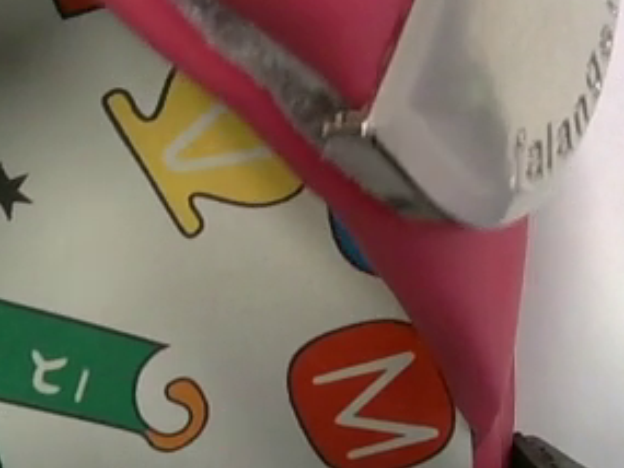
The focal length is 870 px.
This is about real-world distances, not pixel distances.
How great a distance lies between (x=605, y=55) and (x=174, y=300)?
0.181 ft

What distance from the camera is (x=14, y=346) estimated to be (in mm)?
105

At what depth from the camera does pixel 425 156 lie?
0.224 feet

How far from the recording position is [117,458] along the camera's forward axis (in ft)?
0.366

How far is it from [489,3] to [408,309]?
0.122ft

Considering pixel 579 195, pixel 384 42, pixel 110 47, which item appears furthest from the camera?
pixel 579 195

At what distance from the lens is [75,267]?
0.339ft

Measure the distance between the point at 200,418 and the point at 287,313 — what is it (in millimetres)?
19

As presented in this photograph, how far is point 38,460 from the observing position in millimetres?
111

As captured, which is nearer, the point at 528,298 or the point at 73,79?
the point at 73,79

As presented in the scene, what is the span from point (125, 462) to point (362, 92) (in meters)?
0.069

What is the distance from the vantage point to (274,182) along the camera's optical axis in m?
0.101

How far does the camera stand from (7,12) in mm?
93

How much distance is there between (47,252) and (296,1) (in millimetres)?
55

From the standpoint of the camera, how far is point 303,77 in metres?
0.064

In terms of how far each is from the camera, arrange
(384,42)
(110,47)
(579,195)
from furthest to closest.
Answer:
(579,195)
(110,47)
(384,42)

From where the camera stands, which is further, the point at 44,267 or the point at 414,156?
the point at 44,267

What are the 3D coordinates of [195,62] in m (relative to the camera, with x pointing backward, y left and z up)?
(-0.064, 0.008, 0.012)

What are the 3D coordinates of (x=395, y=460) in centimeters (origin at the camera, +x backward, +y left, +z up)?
(-11.4, -1.1, -3.1)

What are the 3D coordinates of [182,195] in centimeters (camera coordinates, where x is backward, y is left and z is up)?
(-10.2, 1.5, 0.4)

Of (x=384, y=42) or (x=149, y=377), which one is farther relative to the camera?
(x=149, y=377)

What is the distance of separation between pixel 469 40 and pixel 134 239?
49 mm

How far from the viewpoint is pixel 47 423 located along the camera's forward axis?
10.9 centimetres
